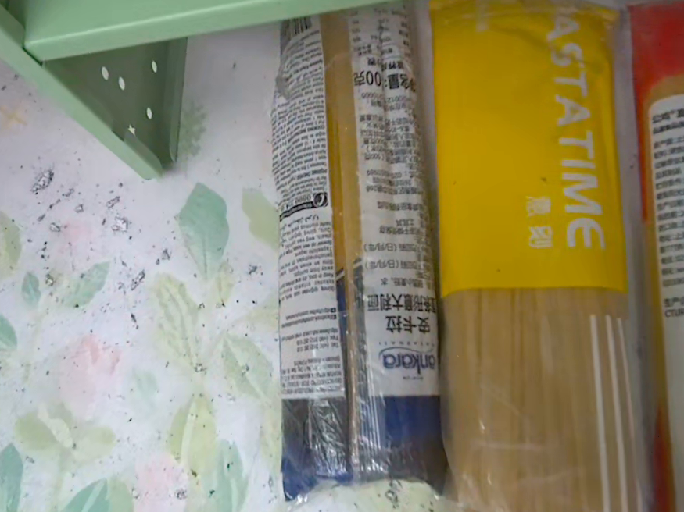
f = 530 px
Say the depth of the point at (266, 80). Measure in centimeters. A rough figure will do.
32
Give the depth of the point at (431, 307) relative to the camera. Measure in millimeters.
248
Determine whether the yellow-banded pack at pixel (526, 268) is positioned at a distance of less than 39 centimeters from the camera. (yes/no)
Yes.
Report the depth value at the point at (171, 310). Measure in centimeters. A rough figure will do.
29
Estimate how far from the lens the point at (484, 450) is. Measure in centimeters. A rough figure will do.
22
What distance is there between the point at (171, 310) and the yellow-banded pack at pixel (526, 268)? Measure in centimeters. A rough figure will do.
18
